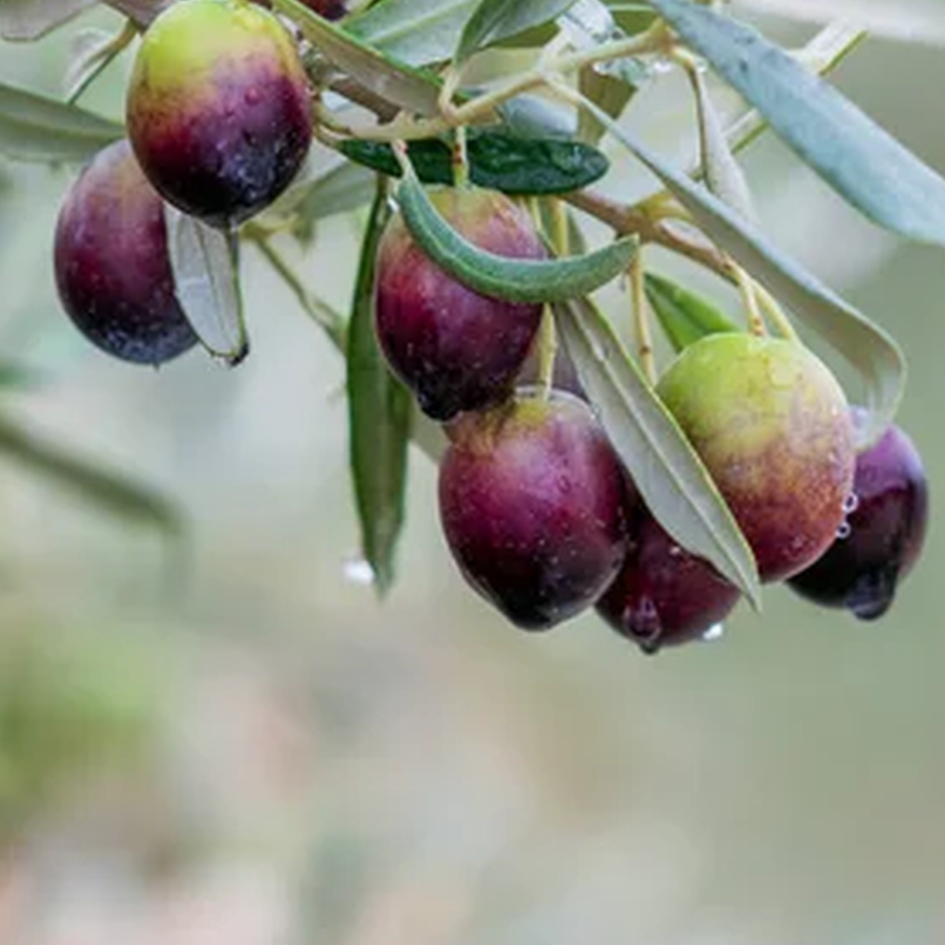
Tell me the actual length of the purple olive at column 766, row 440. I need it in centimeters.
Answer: 2.3 cm
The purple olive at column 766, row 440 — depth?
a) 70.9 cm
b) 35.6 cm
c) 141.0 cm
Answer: b
